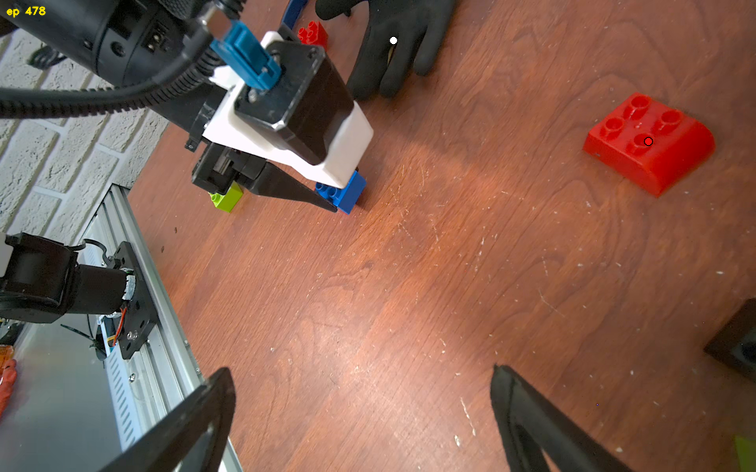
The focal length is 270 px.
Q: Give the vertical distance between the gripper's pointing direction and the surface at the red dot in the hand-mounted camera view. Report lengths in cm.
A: Up by 6.5 centimetres.
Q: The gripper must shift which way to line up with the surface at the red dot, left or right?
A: Right.
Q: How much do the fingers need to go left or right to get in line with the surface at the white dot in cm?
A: Right by 2.6 centimetres.
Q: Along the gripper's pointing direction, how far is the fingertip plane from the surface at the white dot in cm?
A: 25.2 centimetres.
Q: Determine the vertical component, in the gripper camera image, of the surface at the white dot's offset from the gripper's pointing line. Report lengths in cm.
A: Up by 12.9 centimetres.
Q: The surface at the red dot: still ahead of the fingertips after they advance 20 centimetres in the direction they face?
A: No.
